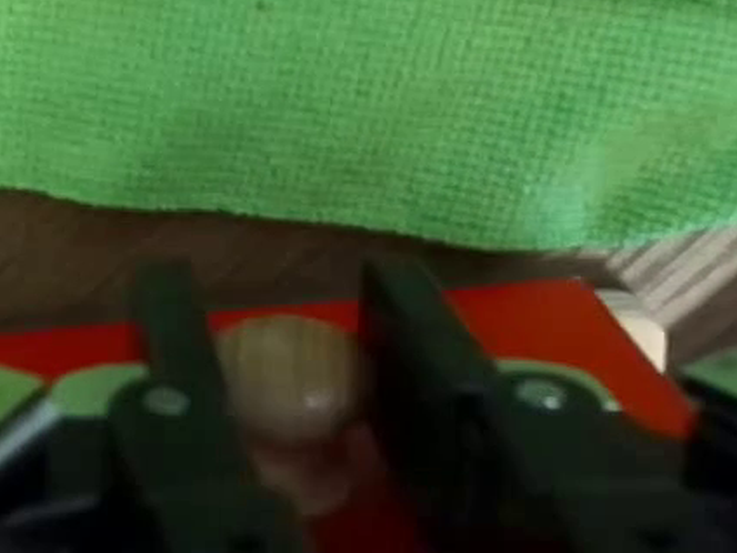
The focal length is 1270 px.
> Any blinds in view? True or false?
false
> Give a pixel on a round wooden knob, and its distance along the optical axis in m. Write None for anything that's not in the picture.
292,383, 0.138m
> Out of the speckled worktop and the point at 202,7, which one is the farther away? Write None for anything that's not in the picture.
None
